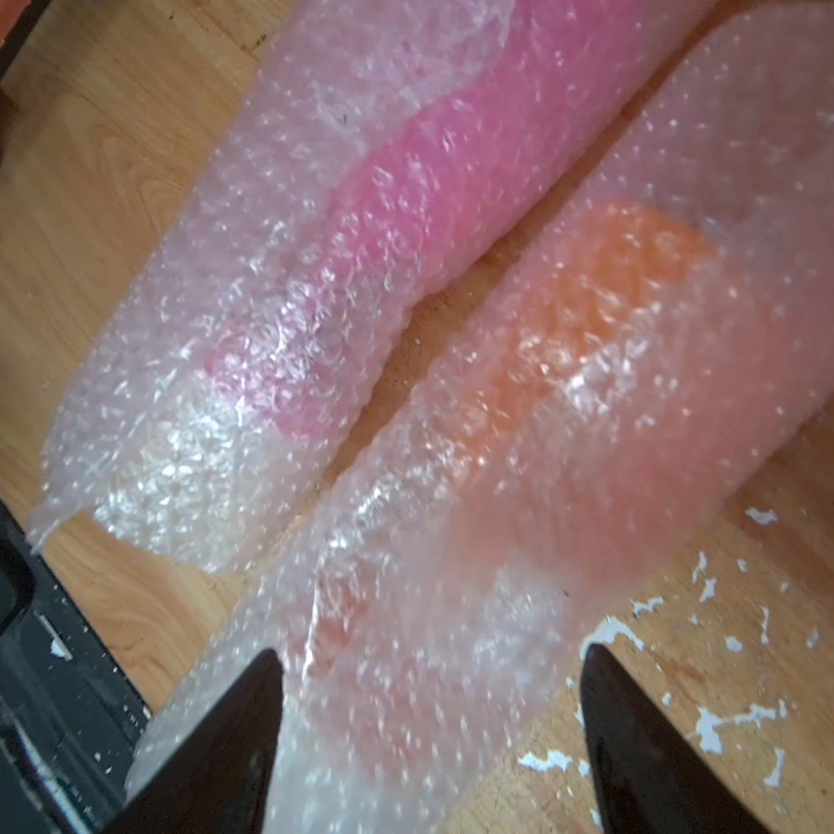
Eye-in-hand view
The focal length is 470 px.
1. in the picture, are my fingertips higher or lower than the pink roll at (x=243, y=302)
In the picture, the fingertips appear lower than the pink roll at (x=243, y=302).
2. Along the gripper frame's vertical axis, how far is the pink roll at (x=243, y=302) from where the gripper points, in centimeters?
The TCP, moving up or down in the gripper frame to center on the pink roll at (x=243, y=302), needs to go 5.2 centimeters up.
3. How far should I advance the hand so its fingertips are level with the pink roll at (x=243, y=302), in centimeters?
The pink roll at (x=243, y=302) is 7.5 centimeters ahead.
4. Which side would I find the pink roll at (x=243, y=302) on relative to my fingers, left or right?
Hmm, left.
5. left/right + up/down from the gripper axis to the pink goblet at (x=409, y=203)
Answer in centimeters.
Move 1.0 centimeters to the left and 7.7 centimeters up.
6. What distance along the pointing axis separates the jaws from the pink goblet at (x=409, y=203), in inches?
3.5 inches more.
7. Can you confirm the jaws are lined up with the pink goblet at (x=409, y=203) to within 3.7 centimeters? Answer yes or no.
No
